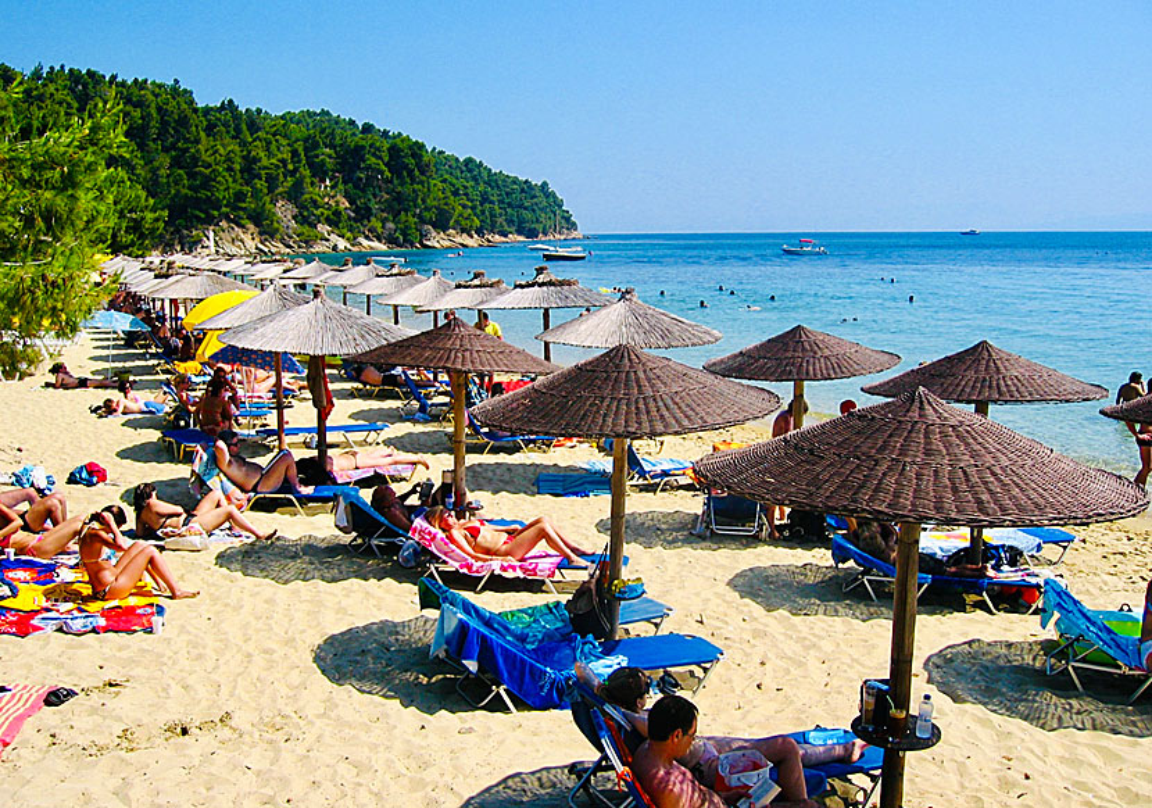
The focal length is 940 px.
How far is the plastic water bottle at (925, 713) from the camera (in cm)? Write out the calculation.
Opposite edges: (925, 693), (923, 739)
Actual size ≈ 18.4 cm
Size in the image = √((925 − 923)² + (739 − 693)²) = 46 px
Distance = focal length × actual size ÷ size in the image = 940 × 18.4 ÷ 46 = 376.0 cm
